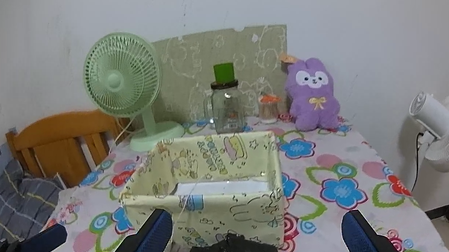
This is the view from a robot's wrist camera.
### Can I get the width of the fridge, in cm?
I can't answer that: there isn't a fridge in the photo.

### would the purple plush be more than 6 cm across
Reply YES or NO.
YES

